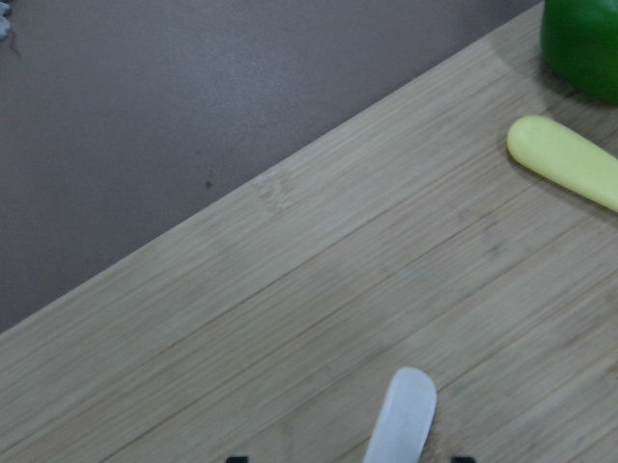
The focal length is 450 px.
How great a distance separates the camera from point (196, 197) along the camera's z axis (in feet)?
0.665

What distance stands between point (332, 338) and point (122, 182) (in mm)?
119

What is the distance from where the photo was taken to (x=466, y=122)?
0.617 feet

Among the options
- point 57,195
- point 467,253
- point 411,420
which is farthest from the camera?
point 57,195

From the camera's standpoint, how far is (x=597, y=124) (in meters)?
0.185

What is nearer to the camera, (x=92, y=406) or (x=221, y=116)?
(x=92, y=406)

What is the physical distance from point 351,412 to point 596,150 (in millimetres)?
138

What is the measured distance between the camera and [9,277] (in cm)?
19.8

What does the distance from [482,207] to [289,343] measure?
3.72 inches

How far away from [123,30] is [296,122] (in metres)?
0.100

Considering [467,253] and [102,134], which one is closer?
[467,253]

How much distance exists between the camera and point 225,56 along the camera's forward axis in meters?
0.216

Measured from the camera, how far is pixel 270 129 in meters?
0.207

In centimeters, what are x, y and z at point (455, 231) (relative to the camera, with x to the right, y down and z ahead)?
(5.8, 0.1, 17.9)

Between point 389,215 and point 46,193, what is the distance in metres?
0.156

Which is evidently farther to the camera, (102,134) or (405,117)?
(102,134)

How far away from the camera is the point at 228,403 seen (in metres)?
0.171

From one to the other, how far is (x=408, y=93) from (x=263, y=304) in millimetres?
109

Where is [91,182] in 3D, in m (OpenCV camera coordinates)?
(-0.101, -0.022, 0.206)

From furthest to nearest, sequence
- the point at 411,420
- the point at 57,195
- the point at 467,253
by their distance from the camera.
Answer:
the point at 57,195, the point at 467,253, the point at 411,420

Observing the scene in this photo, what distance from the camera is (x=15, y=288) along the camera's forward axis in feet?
0.646

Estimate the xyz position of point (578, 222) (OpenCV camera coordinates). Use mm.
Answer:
(107, -3, 178)

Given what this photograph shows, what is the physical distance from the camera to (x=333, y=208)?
0.602 feet
